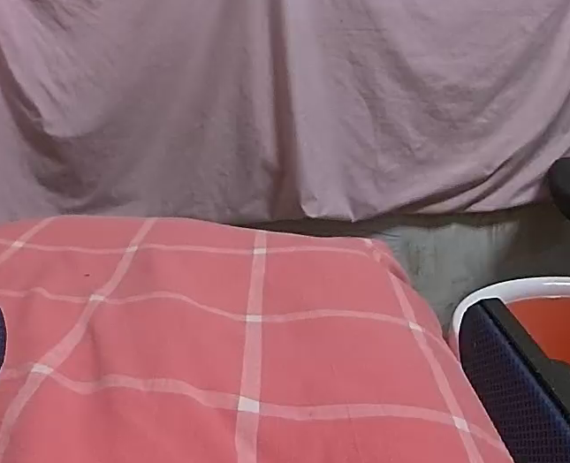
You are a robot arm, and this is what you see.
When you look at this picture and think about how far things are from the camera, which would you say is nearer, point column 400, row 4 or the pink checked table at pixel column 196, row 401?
The pink checked table at pixel column 196, row 401
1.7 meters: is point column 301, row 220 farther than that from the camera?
Nope
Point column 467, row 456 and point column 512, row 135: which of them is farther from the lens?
Point column 512, row 135
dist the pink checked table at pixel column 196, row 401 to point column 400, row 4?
Approximately 1.06 meters
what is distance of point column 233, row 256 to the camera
Approximately 0.42 meters
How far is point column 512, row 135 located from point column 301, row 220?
Approximately 0.52 meters
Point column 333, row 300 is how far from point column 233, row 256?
Approximately 0.10 meters
